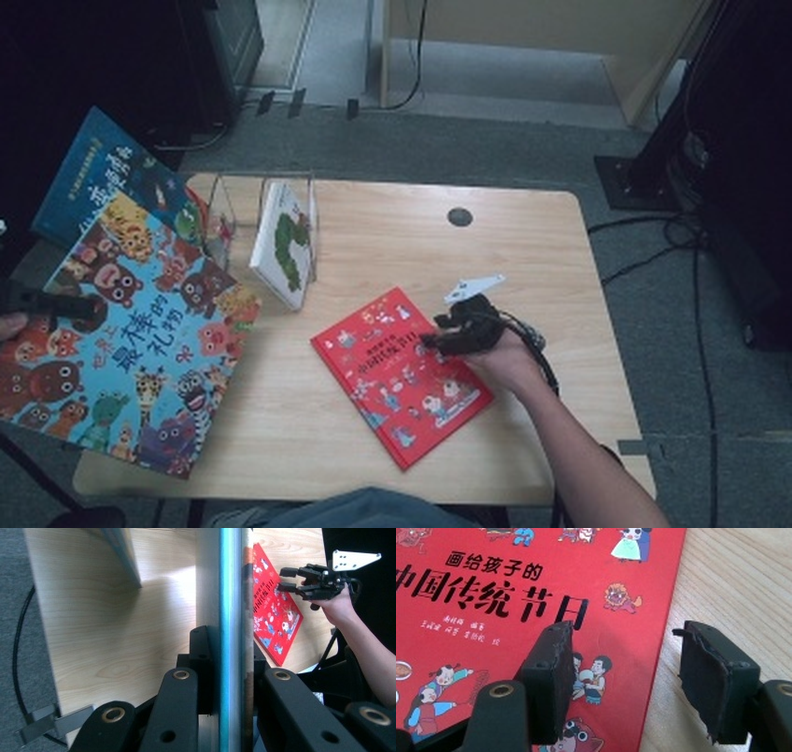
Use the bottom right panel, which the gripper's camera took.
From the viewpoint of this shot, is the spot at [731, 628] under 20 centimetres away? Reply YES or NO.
YES.
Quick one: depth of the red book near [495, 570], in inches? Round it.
About 5 inches.
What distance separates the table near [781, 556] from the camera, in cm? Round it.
About 13 centimetres.
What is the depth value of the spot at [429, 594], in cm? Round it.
About 14 centimetres.
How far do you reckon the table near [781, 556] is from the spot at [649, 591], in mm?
About 69 millimetres.
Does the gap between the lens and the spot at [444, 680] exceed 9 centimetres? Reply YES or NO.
YES.
